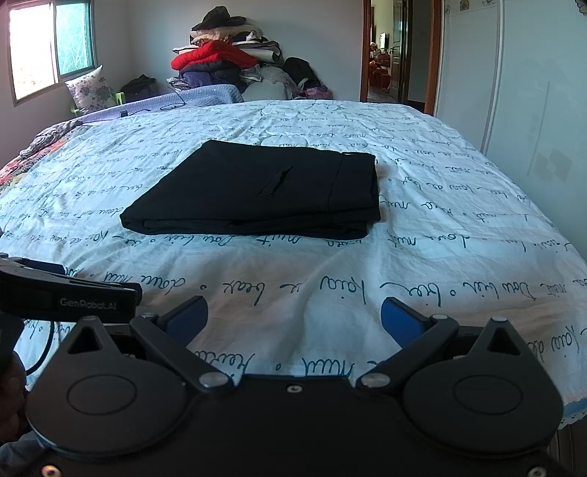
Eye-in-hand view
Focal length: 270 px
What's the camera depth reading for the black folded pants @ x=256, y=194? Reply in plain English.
The distance between the lens and the black folded pants @ x=256, y=194 is 27cm.
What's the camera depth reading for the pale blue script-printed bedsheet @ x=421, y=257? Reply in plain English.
The distance between the lens and the pale blue script-printed bedsheet @ x=421, y=257 is 21cm.
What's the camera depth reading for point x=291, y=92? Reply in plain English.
The distance between the lens and point x=291, y=92 is 204cm.
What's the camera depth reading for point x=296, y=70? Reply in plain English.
The distance between the lens and point x=296, y=70 is 209cm.
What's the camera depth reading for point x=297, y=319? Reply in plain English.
The distance between the lens and point x=297, y=319 is 18cm.
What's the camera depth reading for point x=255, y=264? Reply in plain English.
The distance between the lens and point x=255, y=264 is 22cm.
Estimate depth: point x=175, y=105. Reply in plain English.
The depth at point x=175, y=105 is 116cm.
